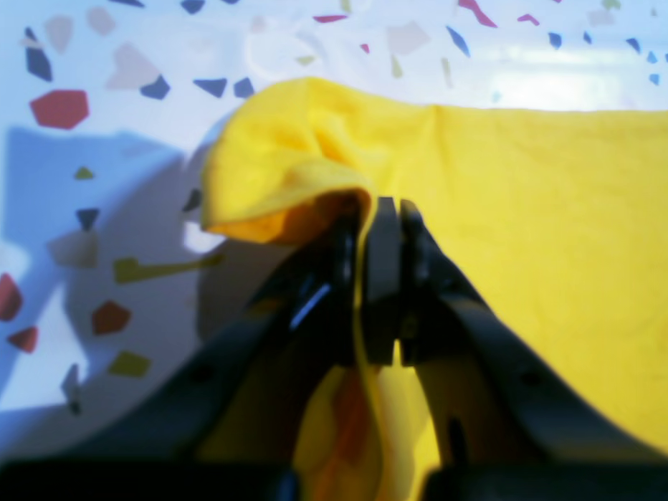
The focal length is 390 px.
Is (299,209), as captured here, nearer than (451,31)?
Yes

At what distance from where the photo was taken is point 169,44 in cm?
13.2

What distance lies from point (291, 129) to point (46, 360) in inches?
3.61

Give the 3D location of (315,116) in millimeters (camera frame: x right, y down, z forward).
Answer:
(-6, -43, 126)

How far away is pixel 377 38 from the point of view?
0.491 ft

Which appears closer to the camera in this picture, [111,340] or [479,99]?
[111,340]

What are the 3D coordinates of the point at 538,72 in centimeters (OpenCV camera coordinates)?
(9.1, -7.9, 16.4)

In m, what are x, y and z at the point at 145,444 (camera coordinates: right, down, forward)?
(-0.025, 0.026, 0.054)

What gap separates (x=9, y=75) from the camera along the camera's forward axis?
0.396 feet

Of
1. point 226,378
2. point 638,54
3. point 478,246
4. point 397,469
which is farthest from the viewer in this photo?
point 638,54

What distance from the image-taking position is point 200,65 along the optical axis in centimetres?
13.3

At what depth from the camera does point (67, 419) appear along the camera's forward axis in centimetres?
10.8

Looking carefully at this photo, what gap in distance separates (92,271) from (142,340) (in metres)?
0.024

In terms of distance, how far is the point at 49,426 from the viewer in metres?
0.107

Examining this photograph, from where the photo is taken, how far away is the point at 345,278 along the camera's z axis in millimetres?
92

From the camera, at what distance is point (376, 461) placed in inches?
4.18

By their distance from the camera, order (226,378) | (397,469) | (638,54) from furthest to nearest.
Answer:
(638,54), (397,469), (226,378)

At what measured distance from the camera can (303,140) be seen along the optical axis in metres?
0.122

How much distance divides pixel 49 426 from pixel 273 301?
72mm

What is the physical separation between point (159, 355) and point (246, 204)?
1.93 inches

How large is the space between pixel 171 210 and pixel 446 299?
0.086 m

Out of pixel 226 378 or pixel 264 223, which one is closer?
pixel 226 378

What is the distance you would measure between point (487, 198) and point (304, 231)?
0.243 ft
